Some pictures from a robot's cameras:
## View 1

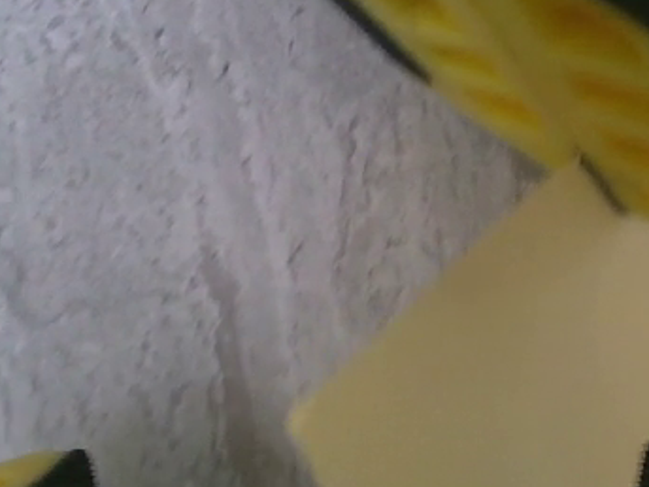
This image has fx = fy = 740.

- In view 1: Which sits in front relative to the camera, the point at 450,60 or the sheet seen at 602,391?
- That would be the point at 450,60.
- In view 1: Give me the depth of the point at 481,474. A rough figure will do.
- I'd say 13 centimeters.
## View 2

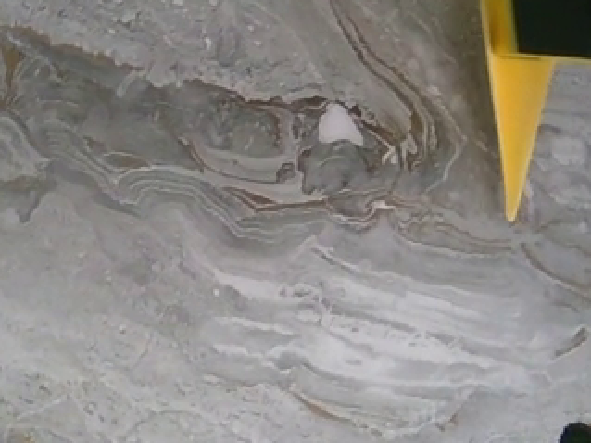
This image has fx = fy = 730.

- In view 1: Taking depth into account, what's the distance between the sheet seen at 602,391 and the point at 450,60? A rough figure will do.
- It's about 8 centimeters.
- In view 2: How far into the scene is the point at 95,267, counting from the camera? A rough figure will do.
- About 24 centimeters.
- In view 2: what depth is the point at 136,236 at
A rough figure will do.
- 25 centimeters.
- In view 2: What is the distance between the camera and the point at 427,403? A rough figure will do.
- That's 30 centimeters.
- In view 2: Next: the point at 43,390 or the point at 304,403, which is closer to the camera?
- The point at 43,390 is closer to the camera.
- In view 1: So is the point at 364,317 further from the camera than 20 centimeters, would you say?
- No
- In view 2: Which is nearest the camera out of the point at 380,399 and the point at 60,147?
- The nearer one is the point at 60,147.
